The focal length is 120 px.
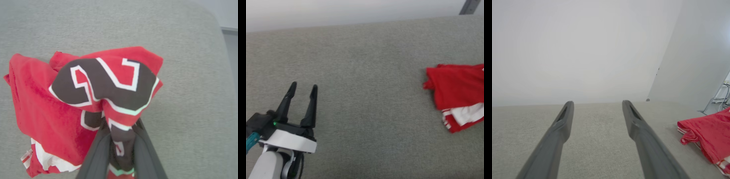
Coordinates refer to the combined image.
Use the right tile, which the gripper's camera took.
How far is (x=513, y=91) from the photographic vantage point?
1.430 feet

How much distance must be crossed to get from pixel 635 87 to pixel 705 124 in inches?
16.92

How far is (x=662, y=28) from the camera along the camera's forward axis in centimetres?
63.9

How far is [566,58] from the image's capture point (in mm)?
484

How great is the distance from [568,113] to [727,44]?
1628 millimetres

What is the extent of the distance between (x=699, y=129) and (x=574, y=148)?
312mm

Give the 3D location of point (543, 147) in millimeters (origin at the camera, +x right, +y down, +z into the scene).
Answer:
(-35, 30, 57)

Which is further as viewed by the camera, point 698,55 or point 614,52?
point 698,55

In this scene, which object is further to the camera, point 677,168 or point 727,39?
point 727,39

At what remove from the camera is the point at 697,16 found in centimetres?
82.5

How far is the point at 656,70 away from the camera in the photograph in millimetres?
743

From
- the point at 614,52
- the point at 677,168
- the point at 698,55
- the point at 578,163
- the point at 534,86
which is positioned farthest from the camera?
the point at 698,55

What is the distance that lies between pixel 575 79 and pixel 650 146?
20.10 inches

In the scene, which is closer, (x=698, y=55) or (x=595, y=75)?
(x=595, y=75)

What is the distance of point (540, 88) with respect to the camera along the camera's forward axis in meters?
0.480

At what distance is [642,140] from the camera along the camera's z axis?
71mm

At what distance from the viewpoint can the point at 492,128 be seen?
0.227 meters

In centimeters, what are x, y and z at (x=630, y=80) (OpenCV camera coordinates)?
(10.4, -4.8, 68.7)

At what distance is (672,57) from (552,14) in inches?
31.18

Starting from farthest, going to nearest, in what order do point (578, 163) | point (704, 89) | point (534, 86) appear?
point (704, 89)
point (534, 86)
point (578, 163)

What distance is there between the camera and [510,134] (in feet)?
0.738

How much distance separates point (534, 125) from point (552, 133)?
25.1 cm

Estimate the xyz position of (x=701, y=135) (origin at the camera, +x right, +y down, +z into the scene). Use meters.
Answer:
(0.222, 0.113, 0.306)
